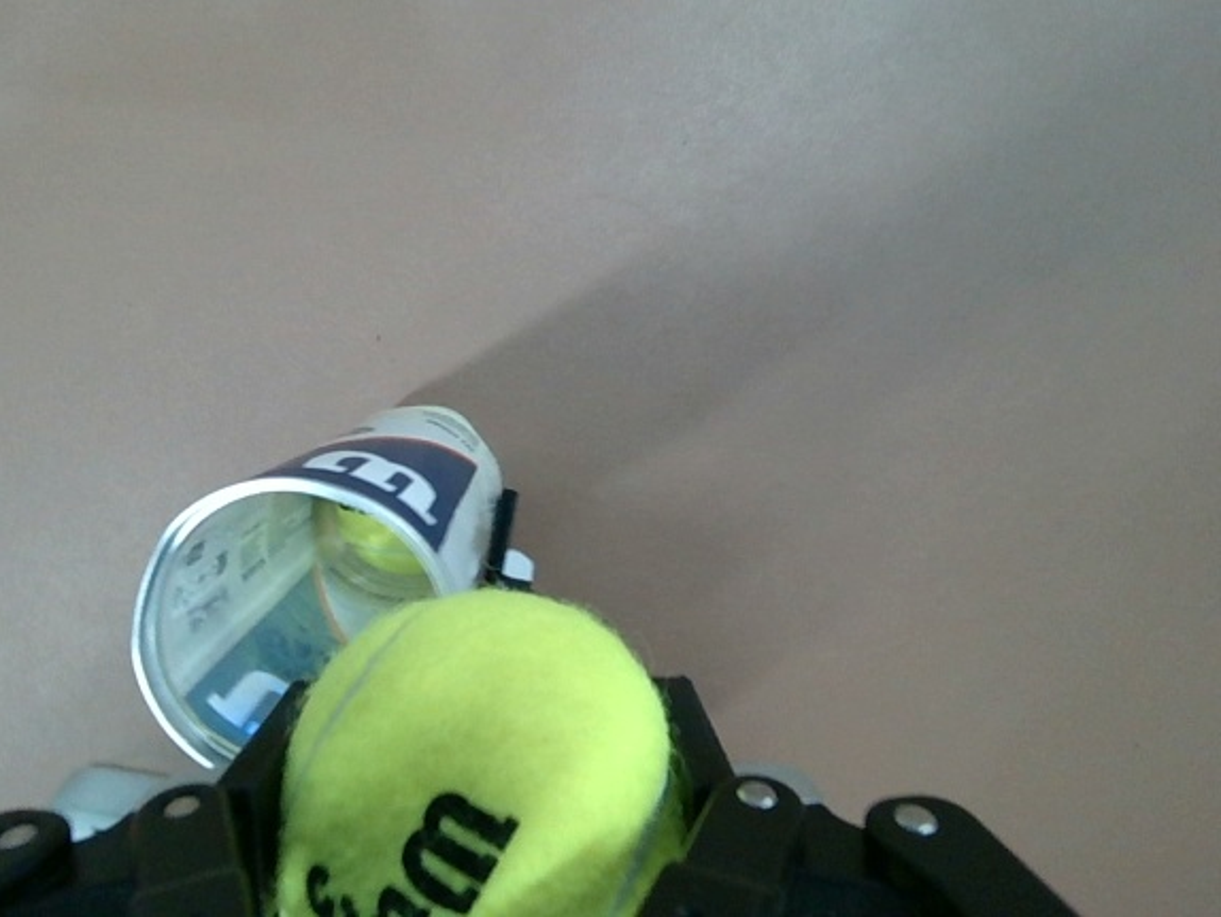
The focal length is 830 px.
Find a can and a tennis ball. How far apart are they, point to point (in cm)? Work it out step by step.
Can: pixel (273, 571), depth: about 27.1 cm
Tennis ball: pixel (481, 756), depth: about 11.3 cm
Gap in the image plane: about 8.1 cm
Depth gap = 27.1 - 11.3 = 15.8 cm
Total distance = sqrt(gap in the image plane^2 + depth gap^2) = sqrt(8.1^2 + 15.8^2) = 17.8 cm
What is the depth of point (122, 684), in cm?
40.3
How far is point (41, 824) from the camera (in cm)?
10.6
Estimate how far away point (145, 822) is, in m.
0.107
